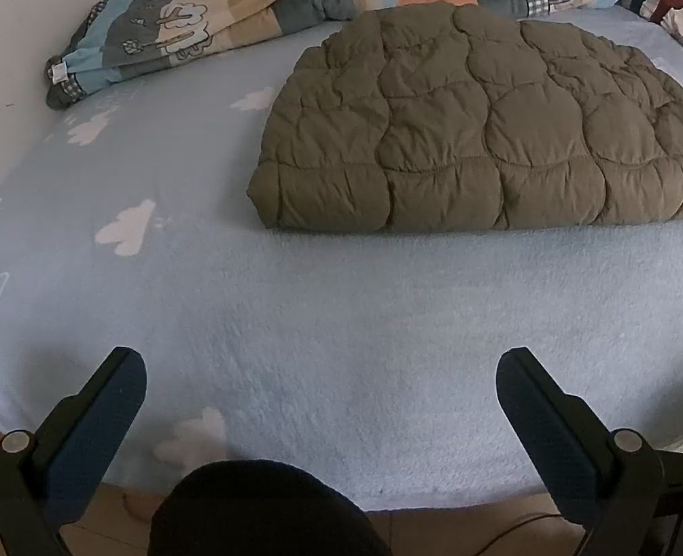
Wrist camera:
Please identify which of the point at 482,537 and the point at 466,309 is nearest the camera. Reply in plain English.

When the point at 482,537 and the point at 466,309 are compared by distance to the camera, the closer is the point at 466,309.

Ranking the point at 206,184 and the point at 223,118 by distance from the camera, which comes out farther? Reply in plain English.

Between the point at 223,118 and the point at 206,184, the one that lies farther from the camera is the point at 223,118.

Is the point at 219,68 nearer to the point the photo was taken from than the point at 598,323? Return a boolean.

False

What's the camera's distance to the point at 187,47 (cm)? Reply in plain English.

The distance between the lens and the point at 187,47 is 79.1cm.

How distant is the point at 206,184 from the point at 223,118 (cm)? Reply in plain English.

The distance separating the point at 223,118 and the point at 206,184 is roughly 16.7cm.

